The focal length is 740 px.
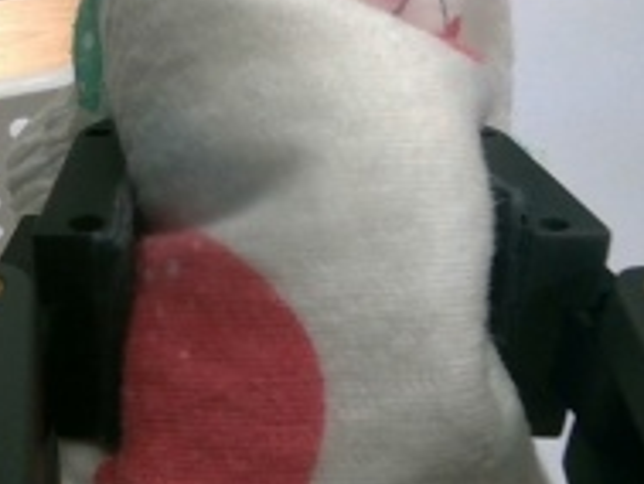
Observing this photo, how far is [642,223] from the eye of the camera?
0.42 metres

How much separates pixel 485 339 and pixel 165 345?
0.04 m

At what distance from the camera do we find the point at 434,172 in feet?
0.27

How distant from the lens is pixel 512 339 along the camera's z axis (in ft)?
0.30

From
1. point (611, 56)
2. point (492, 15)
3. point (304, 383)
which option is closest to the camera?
point (304, 383)

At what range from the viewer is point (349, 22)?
8.5 centimetres

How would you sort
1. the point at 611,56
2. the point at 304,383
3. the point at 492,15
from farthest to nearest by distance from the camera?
the point at 611,56
the point at 492,15
the point at 304,383

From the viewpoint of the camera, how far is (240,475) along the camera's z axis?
7.7cm

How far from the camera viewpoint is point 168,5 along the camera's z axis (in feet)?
0.28

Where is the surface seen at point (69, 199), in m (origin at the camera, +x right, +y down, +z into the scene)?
(-0.030, -0.005, 0.084)

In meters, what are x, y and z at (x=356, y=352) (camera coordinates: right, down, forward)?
(0.003, 0.012, 0.079)

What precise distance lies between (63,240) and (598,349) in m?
0.06

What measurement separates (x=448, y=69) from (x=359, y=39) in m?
0.01

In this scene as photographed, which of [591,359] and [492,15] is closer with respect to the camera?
[591,359]

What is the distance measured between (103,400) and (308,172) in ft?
0.11

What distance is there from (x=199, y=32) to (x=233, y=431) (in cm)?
4.5

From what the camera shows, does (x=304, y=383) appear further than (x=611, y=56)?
No

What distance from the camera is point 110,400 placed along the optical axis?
8.3cm

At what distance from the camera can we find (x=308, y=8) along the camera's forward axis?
3.30 inches

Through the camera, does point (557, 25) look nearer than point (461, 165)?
No

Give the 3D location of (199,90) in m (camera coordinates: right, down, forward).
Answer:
(-0.014, -0.017, 0.084)

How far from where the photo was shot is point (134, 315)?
0.277ft
